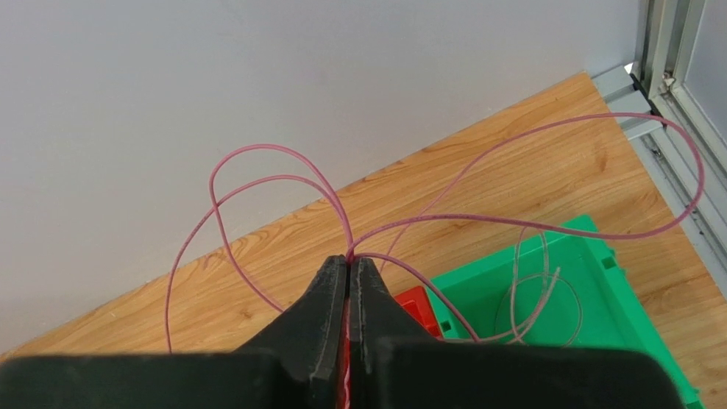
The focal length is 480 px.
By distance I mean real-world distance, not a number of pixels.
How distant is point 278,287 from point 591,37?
36.6 centimetres

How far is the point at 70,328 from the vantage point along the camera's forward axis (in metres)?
0.618

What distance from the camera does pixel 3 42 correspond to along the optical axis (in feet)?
0.825

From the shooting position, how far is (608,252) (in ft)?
0.989

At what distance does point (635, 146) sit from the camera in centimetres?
40.4

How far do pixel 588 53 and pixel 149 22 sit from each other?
341 mm

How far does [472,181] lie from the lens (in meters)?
0.439

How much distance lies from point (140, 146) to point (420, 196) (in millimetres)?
249

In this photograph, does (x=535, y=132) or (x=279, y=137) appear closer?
(x=279, y=137)

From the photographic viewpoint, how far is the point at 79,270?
1.662 ft

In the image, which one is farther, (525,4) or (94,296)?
(94,296)

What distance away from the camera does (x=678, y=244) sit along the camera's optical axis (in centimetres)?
35.5

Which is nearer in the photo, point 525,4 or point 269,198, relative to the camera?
point 525,4

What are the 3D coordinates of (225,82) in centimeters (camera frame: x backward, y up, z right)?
(-32.3, 8.4, -9.5)

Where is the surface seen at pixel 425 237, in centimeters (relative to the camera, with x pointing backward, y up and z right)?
(-44.2, -3.1, 5.7)

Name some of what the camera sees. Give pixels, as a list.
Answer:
- pink cable [263,146]

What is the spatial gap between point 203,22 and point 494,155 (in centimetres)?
27.5

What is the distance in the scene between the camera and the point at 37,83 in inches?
11.05
